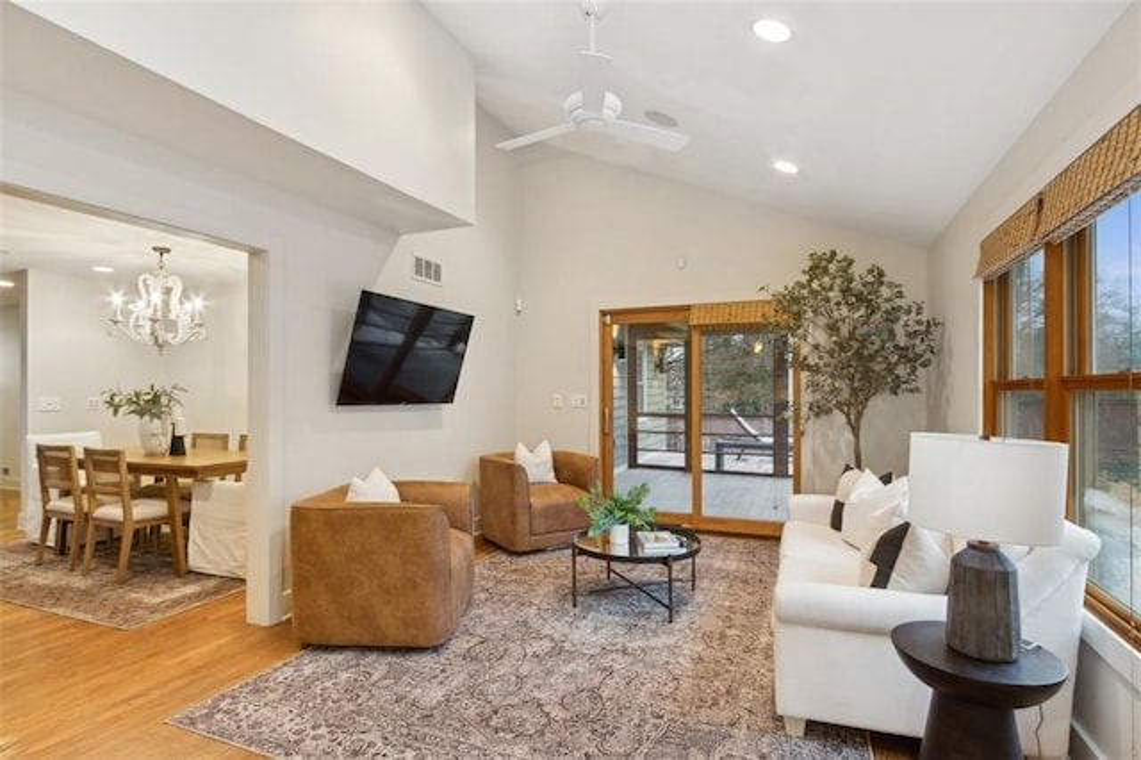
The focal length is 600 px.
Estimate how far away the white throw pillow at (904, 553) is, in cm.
230.9
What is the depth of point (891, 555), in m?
2.391
